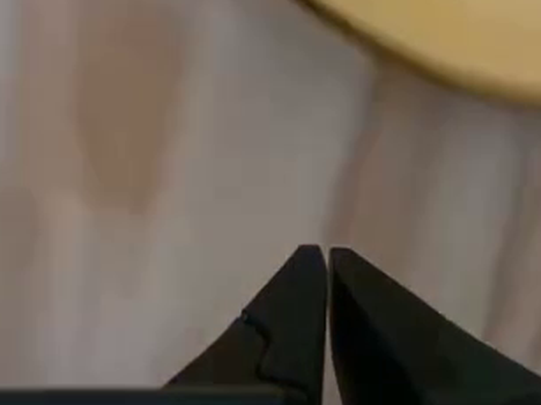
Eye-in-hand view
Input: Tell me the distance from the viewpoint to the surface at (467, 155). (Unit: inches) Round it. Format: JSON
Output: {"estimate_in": 8}
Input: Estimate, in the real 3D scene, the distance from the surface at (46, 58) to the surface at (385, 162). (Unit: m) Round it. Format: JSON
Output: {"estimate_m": 0.12}
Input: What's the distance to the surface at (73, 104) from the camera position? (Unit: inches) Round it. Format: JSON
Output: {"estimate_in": 6}
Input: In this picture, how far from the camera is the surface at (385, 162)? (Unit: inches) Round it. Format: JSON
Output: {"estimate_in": 8}
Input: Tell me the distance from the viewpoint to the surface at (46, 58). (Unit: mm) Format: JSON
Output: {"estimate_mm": 156}
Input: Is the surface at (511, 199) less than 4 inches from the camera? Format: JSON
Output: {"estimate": false}
